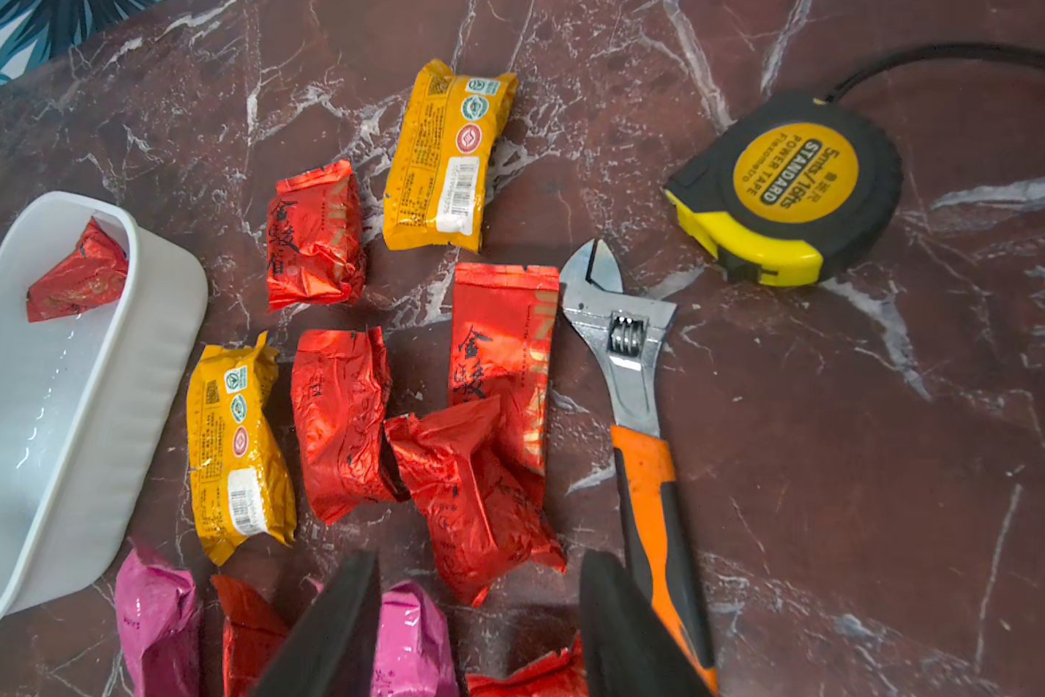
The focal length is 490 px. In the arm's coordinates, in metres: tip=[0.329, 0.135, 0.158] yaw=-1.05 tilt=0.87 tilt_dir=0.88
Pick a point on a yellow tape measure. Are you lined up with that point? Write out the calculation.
Yellow tape measure: pixel (787, 198)
Going straight down, the gripper lands at: (600, 520)
Error right in the picture ≈ 0.087 m
Error up in the picture ≈ 0.113 m
Picture right, in the arm's axes = (cos(yaw), sin(yaw)) = (cos(-1.05), sin(-1.05)) = (0.498, -0.867)
Picture up, in the arm's axes = (-sin(yaw), cos(yaw)) = (0.867, 0.498)
Move = error right · picture right + error up · picture up = 0.087 · (0.498, -0.867) + 0.113 · (0.867, 0.498) = (0.141, -0.019) m
Goal = tip + move = (0.329, 0.135) + (0.141, -0.019) = (0.470, 0.116) m
Distance to move = √(0.141² + (-0.019)²) = 0.142 m
Lined up (within 0.02 m)? 0.142 ≥ 0.02, so no
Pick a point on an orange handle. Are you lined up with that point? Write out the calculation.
Orange handle: pixel (656, 539)
Going straight down, the gripper lands at: (600, 520)
Error right in the picture ≈ 0.023 m
Error up in the picture ≈ -0.005 m
Picture right, in the arm's axes = (cos(yaw), sin(yaw)) = (cos(-1.05), sin(-1.05)) = (0.498, -0.867)
Picture up, in the arm's axes = (-sin(yaw), cos(yaw)) = (0.867, 0.498)
Move = error right · picture right + error up · picture up = 0.023 · (0.498, -0.867) + (-0.005) · (0.867, 0.498) = (0.007, -0.022) m
Goal = tip + move = (0.329, 0.135) + (0.007, -0.022) = (0.336, 0.113) m
Distance to move = √(0.007² + (-0.022)²) = 0.023 m
Lined up (within 0.02 m)? 0.023 ≥ 0.02, so no
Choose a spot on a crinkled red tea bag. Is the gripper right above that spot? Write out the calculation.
Crinkled red tea bag: pixel (504, 295)
Going straight down, the gripper lands at: (600, 520)
Error right in the picture ≈ -0.036 m
Error up in the picture ≈ 0.097 m
Picture right, in the arm's axes = (cos(yaw), sin(yaw)) = (cos(-1.05), sin(-1.05)) = (0.498, -0.867)
Picture up, in the arm's axes = (-sin(yaw), cos(yaw)) = (0.867, 0.498)
Move = error right · picture right + error up · picture up = -0.036 · (0.498, -0.867) + 0.097 · (0.867, 0.498) = (0.066, 0.080) m
Goal = tip + move = (0.329, 0.135) + (0.066, 0.080) = (0.395, 0.215) m
Distance to move = √(0.066² + 0.080²) = 0.104 m
Lined up (within 0.02 m)? 0.104 ≥ 0.02, so no
